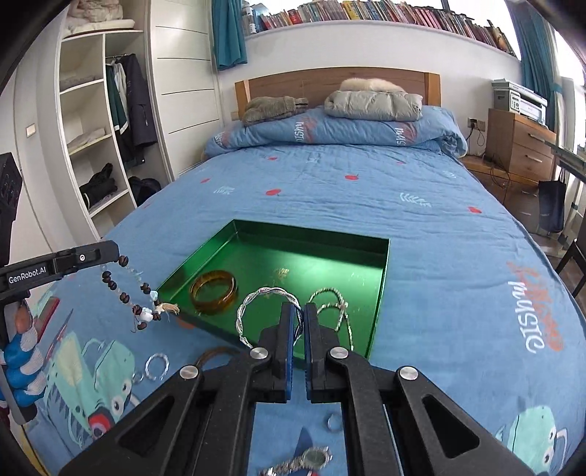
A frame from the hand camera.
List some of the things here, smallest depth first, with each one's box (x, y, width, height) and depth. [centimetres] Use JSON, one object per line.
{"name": "silver ring", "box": [326, 412, 18, 21], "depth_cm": 16.5}
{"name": "silver ring", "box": [131, 371, 13, 13], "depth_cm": 20.8}
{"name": "dark brown bangle", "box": [194, 346, 47, 24], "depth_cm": 23.3}
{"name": "dark brown bangle", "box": [190, 270, 47, 45], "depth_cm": 28.8}
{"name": "green metal tray", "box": [158, 220, 231, 137], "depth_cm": 35.9}
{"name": "gray folded blanket", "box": [324, 90, 99, 32], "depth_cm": 96.1}
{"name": "gray folded blanket", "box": [242, 96, 66, 31], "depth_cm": 114.3}

